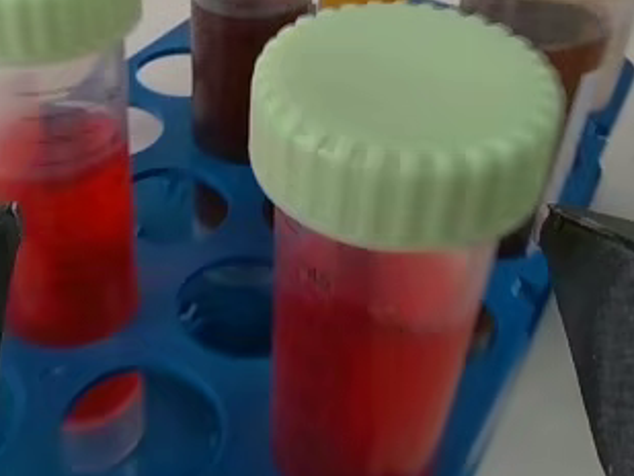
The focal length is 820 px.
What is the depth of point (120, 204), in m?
0.143
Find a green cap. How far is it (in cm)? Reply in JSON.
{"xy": [405, 122], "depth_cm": 8.8}
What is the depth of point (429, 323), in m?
0.099
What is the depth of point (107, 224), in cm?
14.1
